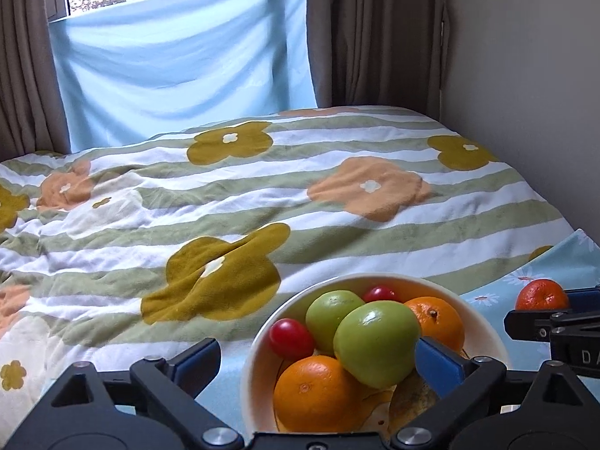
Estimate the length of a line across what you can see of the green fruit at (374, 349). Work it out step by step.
Real span ≈ 5.2 cm
Endpoints: (367, 385), (384, 300)
Span in the image = √((384 − 367)² + (385 − 300)²) = 87 px
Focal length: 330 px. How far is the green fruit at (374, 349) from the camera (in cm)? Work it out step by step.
Distance = focal length × real span ÷ span in the image = 330 × 5.2 ÷ 87 = 19.7 cm
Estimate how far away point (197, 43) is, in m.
1.059
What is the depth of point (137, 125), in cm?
120.2
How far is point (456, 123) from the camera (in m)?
1.207
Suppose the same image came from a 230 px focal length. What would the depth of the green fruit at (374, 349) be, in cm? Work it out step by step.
Distance = focal length × real span ÷ span in the image = 230 × 5.2 ÷ 87 = 13.7 cm
